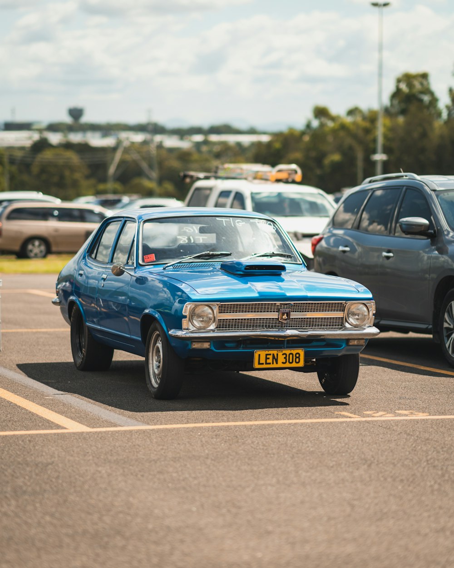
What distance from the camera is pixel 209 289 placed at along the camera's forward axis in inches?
327

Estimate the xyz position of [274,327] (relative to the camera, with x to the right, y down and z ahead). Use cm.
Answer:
(37, 34, 841)

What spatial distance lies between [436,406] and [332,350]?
933 millimetres

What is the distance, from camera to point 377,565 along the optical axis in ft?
14.7

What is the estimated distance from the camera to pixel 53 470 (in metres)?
6.17

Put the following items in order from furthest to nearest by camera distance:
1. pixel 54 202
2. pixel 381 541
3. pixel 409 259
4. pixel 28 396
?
pixel 54 202 → pixel 409 259 → pixel 28 396 → pixel 381 541

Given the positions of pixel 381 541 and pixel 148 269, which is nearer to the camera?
pixel 381 541

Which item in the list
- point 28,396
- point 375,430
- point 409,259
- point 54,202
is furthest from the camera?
point 54,202

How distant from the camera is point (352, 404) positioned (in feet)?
28.2

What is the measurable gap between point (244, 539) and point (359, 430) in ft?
9.01

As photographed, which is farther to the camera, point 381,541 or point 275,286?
point 275,286

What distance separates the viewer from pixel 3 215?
103 ft

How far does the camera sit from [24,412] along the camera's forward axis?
26.5 ft

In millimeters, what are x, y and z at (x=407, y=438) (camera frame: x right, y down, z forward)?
(1206, 1031, 7141)

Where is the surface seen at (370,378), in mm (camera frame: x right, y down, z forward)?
(1360, 894, 10164)

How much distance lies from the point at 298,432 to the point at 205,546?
8.75ft

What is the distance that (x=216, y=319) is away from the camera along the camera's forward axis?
8234 mm

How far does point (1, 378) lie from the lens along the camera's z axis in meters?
9.91

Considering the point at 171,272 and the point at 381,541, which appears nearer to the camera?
the point at 381,541

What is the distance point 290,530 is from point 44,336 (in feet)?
29.1

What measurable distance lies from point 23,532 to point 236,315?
3.59 meters

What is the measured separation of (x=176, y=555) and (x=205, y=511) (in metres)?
0.69

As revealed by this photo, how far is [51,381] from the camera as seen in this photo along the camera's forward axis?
976 cm
